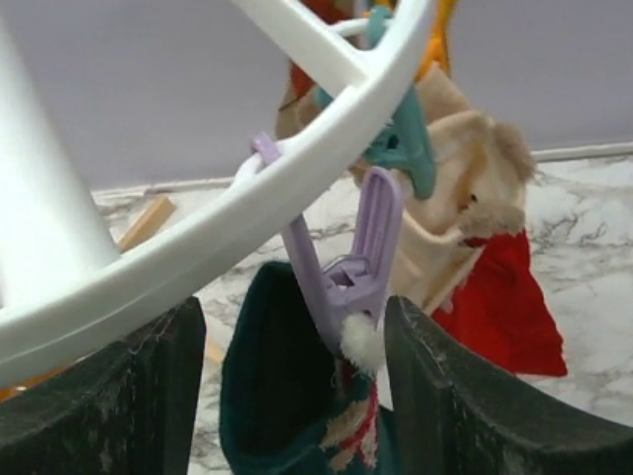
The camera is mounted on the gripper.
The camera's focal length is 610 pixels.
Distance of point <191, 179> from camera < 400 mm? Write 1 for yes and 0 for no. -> 0
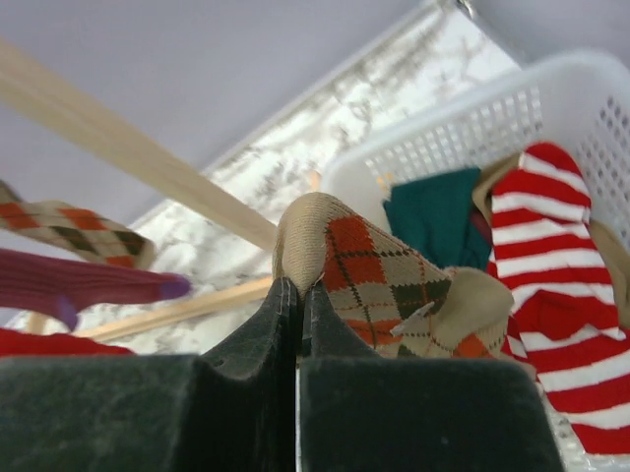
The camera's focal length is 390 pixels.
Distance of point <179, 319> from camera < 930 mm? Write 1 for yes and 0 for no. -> 1
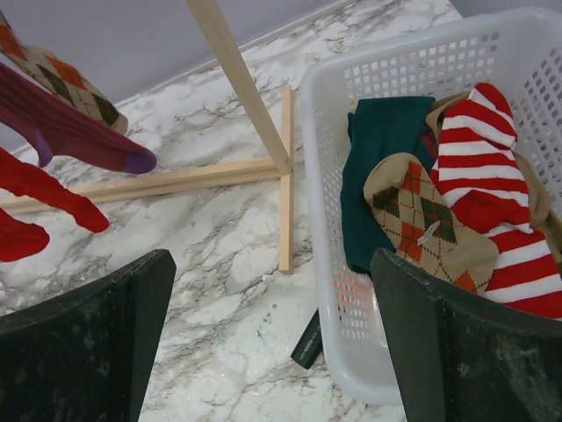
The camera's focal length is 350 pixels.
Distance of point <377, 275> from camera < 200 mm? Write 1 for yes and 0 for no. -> 1
